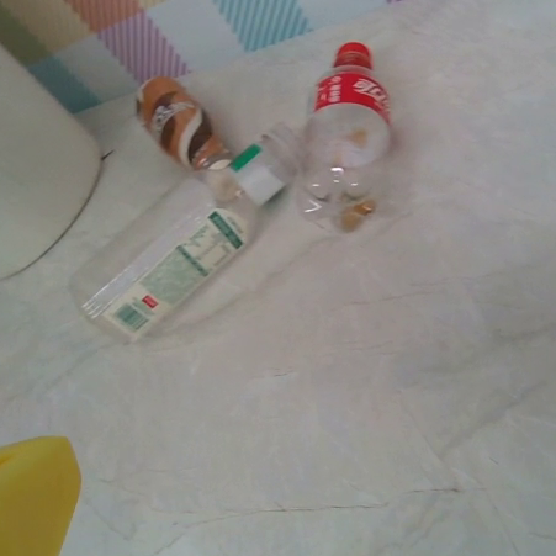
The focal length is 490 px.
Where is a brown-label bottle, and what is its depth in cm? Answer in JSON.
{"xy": [176, 116], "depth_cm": 43.2}
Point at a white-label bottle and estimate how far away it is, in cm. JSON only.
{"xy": [167, 271], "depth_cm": 34.4}
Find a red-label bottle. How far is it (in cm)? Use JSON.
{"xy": [345, 132], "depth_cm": 31.1}
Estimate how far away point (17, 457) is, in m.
0.080
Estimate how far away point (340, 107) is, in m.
0.323
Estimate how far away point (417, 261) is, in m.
0.307
